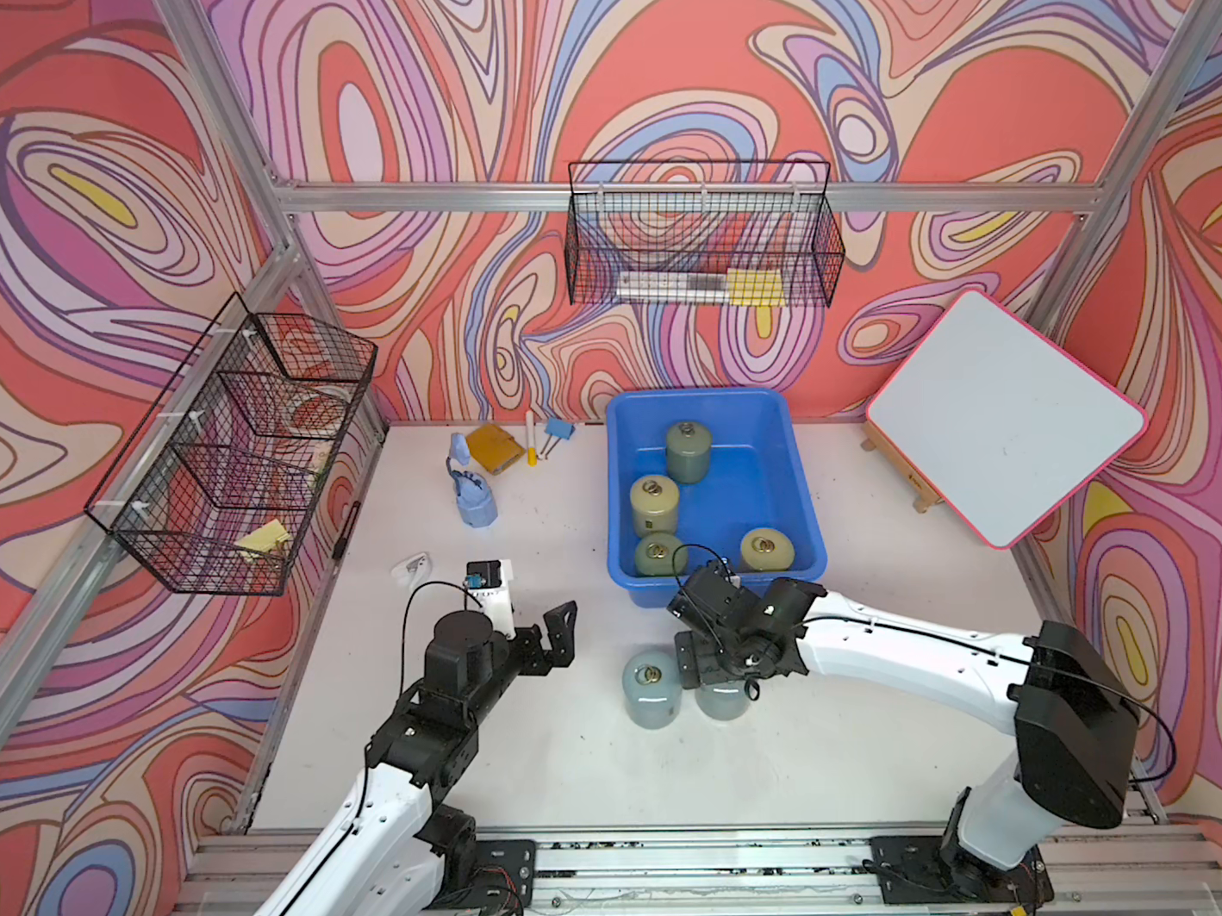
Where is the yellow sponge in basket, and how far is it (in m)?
(271, 534), 0.724 m
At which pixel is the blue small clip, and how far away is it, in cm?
(558, 430), 121.5 cm
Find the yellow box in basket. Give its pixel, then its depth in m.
(746, 287), 0.836 m
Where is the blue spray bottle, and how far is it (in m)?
(474, 501), 1.023 m
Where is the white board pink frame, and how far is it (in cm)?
(994, 439), 98.8 cm
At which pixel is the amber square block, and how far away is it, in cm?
(495, 449), 116.8 cm
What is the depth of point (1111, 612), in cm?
92.7
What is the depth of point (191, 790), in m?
0.77
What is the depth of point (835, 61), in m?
0.81
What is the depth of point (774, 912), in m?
0.73
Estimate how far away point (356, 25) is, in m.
0.77
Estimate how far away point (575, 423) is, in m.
1.24
